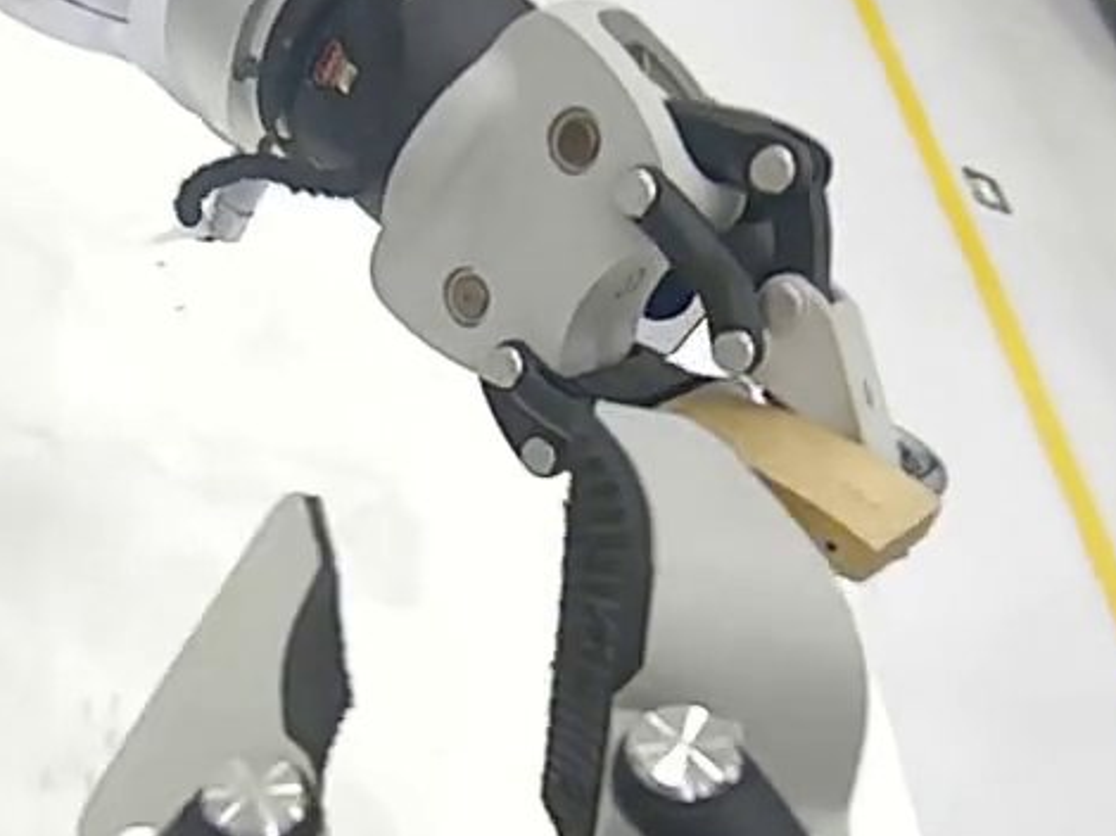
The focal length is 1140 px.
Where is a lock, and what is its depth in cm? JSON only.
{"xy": [844, 480], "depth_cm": 19.5}
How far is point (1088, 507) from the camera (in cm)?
197.5
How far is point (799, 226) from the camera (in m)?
0.20
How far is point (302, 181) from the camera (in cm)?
24.8
